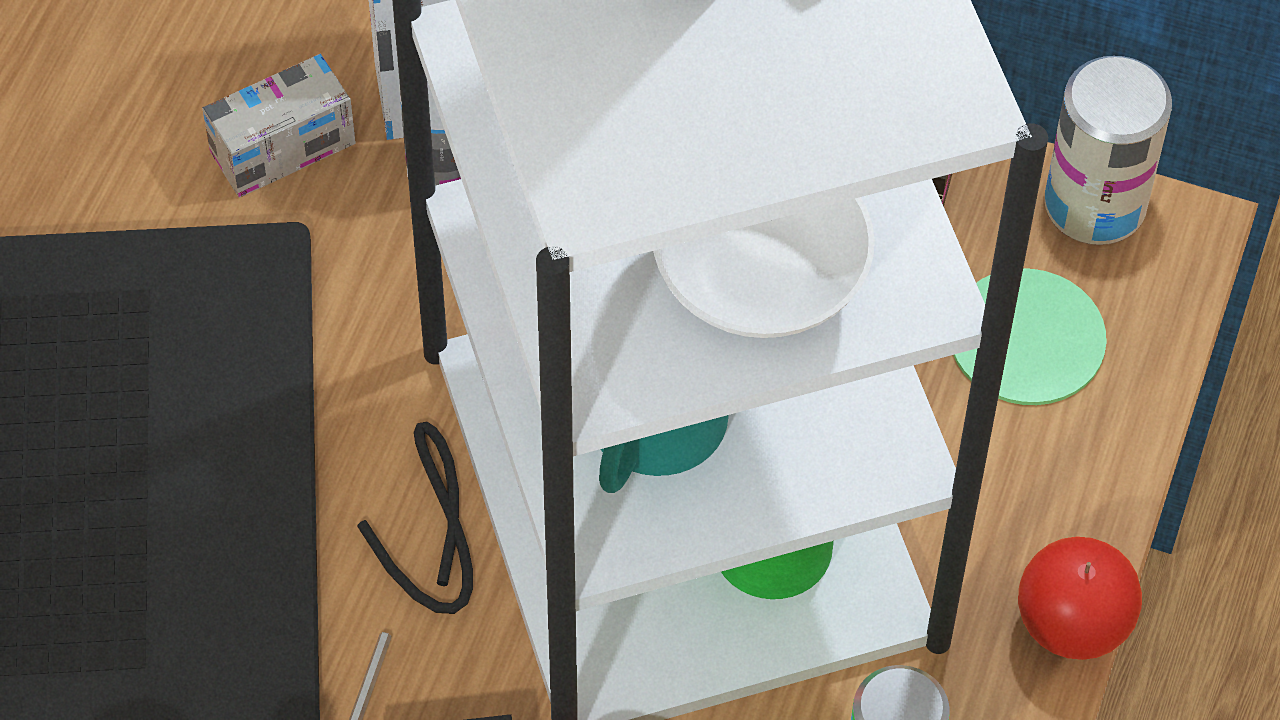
[INFO] camera range to the can at pixel [1107, 149] (centimeters): 210
[INFO] camera range to the coaster at pixel [1047, 341] (centimeters): 216
[INFO] camera range to the box at pixel [279, 125] (centimeters): 218
[INFO] camera range to point [450, 166] (centimeters): 218
